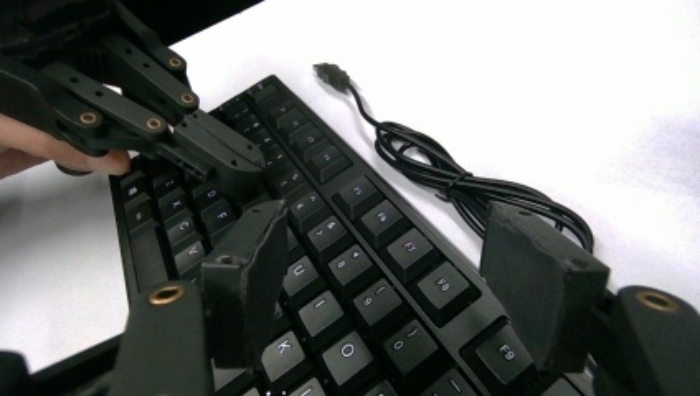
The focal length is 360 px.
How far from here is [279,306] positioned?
14.1 cm

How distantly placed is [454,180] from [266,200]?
3.51 inches

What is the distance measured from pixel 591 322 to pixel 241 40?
35.4 centimetres

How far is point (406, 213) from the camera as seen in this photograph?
149 millimetres

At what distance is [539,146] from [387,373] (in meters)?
0.13

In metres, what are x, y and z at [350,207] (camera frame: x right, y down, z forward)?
(0.001, 0.003, 0.156)

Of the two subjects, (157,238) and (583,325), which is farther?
(157,238)

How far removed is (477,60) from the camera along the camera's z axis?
23.2cm

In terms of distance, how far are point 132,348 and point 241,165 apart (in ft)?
0.39

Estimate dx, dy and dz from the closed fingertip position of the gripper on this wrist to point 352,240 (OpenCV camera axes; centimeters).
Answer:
(-0.8, 0.9, 3.6)

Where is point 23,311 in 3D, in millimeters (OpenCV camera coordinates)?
(-177, 61, 194)

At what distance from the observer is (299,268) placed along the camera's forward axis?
0.14 meters

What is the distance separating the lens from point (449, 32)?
259 mm

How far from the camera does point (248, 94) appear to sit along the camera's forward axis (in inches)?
9.39

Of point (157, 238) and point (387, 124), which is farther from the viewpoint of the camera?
point (387, 124)

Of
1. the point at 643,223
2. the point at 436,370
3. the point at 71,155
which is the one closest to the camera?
the point at 436,370

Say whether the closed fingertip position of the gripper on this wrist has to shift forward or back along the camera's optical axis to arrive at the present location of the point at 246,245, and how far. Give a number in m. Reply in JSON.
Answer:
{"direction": "back", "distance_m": 0.038}

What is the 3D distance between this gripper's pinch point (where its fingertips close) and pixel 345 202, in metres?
0.05

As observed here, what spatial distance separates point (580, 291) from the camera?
0.213 feet

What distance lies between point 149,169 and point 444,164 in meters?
0.17

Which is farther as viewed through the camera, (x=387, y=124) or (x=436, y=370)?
(x=387, y=124)

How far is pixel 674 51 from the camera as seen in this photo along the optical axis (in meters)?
0.19

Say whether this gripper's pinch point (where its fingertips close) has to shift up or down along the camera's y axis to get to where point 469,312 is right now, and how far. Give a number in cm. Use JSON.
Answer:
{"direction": "down", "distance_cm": 3.0}

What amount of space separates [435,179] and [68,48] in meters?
0.17

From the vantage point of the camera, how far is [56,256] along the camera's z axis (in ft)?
0.70

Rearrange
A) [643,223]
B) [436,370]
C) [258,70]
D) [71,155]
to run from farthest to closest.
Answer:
[258,70] → [71,155] → [643,223] → [436,370]

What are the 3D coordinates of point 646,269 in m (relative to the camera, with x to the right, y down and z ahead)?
(0.109, 0.026, 0.131)
